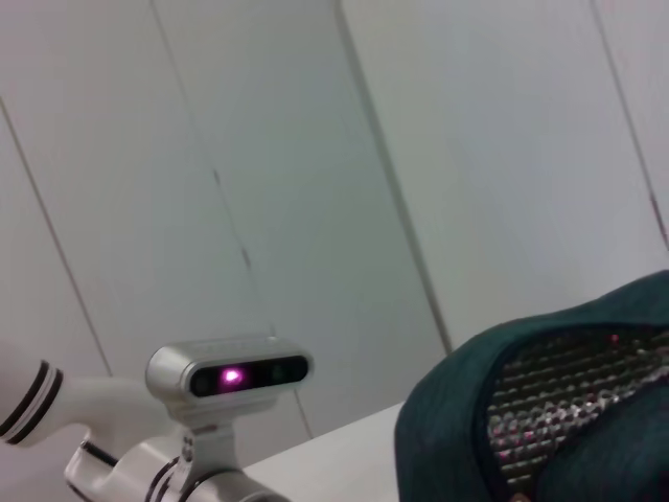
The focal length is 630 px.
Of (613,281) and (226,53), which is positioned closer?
(613,281)

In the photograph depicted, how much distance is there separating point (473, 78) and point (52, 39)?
38.08 inches

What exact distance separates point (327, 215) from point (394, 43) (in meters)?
0.457

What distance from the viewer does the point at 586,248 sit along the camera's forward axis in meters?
0.735

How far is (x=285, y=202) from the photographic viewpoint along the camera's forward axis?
1.412 m

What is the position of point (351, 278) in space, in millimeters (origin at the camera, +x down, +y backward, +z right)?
(57, -1423, 22)

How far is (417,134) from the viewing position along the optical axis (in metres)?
1.104

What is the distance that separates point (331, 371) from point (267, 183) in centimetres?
44.6

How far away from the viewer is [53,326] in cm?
135.2

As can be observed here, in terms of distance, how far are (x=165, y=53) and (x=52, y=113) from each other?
0.271m

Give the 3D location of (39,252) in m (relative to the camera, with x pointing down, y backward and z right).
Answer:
(-0.002, -1.360, -0.644)

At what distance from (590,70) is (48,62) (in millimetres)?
1160

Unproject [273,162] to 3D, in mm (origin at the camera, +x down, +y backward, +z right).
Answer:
(-202, -1409, -153)

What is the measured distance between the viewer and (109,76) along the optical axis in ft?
4.510

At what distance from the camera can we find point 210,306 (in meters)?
1.393

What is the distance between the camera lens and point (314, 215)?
1416mm

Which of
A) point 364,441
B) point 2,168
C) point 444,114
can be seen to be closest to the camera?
point 364,441

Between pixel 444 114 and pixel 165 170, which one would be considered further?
pixel 165 170

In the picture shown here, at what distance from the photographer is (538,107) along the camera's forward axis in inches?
28.70

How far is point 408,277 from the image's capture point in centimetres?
142.9

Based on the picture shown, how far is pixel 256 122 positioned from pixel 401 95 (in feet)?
1.361

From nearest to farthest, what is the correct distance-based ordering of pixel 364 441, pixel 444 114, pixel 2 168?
pixel 364 441, pixel 444 114, pixel 2 168

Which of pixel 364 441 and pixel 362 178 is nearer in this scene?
pixel 364 441
